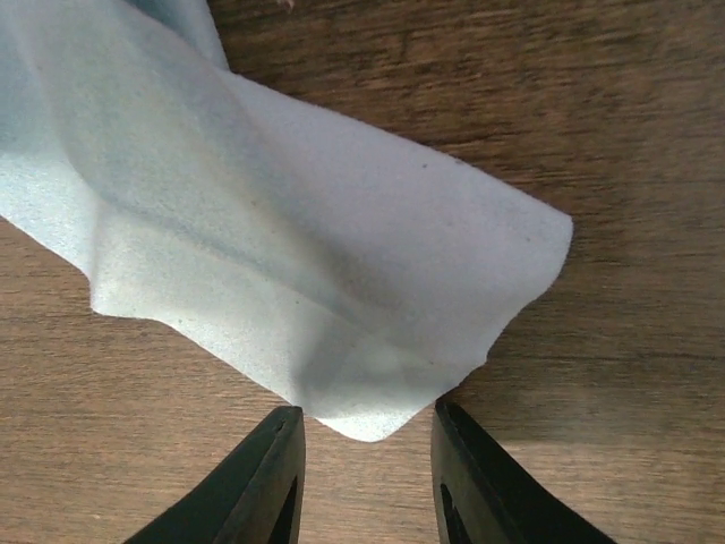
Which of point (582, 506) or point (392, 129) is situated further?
point (582, 506)

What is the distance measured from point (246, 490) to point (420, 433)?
1.89 inches

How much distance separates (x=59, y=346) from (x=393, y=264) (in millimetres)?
89

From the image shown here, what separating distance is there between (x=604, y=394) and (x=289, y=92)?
0.08m

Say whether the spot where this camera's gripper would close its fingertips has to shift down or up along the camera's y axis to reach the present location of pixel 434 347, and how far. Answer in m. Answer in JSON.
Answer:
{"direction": "up", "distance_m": 0.020}

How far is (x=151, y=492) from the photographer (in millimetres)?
133

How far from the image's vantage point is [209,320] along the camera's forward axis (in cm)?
9.1

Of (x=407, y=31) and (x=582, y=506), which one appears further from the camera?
(x=582, y=506)

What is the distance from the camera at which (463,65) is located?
0.201 feet

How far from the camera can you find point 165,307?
3.58 inches

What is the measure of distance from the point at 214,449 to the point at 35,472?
2.83 inches

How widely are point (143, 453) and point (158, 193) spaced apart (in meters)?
0.09

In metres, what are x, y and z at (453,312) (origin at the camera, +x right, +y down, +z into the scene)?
(0.016, 0.007, 0.077)

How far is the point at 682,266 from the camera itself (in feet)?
0.23

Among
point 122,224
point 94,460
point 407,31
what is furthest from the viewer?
point 94,460

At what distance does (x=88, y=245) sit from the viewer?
87 millimetres

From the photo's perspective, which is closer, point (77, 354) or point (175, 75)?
point (175, 75)

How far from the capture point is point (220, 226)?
7.7cm

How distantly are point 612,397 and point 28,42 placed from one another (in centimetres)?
11.7

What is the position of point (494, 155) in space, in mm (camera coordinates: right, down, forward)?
(20, -18, 67)

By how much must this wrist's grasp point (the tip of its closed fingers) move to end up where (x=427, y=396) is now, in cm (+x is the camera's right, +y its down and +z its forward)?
(1.2, -0.9, -0.4)

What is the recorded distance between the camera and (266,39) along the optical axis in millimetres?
65

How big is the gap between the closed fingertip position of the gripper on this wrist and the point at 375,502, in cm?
3.2

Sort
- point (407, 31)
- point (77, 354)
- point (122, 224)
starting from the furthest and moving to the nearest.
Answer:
1. point (77, 354)
2. point (122, 224)
3. point (407, 31)

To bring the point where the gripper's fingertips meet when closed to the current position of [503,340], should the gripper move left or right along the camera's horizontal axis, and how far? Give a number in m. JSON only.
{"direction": "right", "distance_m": 0.025}

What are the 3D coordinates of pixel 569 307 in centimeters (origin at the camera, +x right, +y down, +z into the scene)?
(3.6, 0.6, 7.7)

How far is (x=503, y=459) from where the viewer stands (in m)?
0.07
